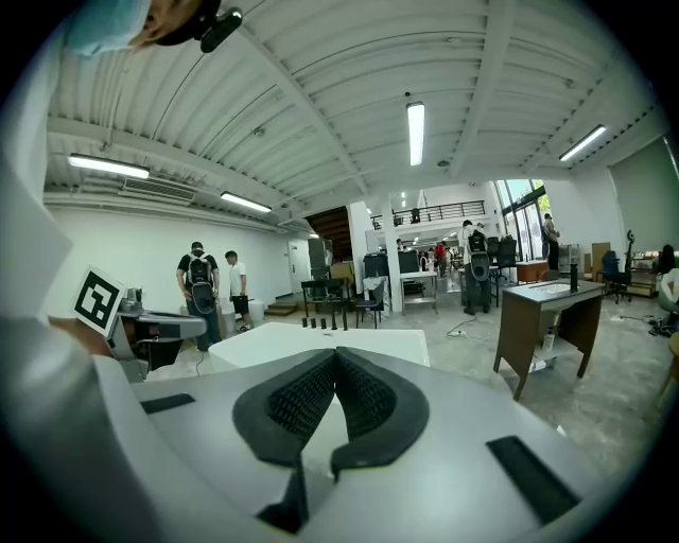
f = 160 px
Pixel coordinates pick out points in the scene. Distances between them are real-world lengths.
Operator: Please give distance of the spot at x=367, y=177 from the spot at x=379, y=287.
Robot: 7.5 feet
Operator: Please give distance of the spot at x=312, y=197 from the spot at x=237, y=163.
Robot: 6.7 feet
Operator: Please give distance of the spot at x=366, y=285 from the spot at x=397, y=187.
Robot: 7.5 feet
Operator: Can you tell me which is farther away, the spot at x=379, y=287 or the spot at x=397, y=187?
Robot: The spot at x=397, y=187
Operator: Where along the depth axis is the spot at x=367, y=177, counting from the camera?
Robot: 10.1 feet
